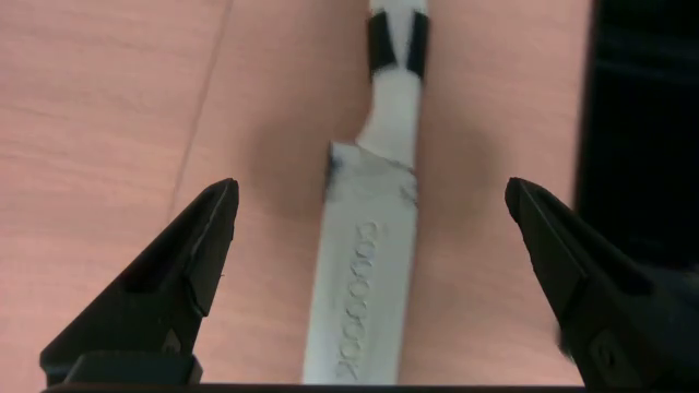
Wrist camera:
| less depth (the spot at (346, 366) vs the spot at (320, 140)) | The spot at (346, 366). |
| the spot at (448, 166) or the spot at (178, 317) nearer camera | The spot at (178, 317). |
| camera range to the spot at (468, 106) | 17.8 cm. |
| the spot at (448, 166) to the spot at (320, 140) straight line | 6.3 cm. |
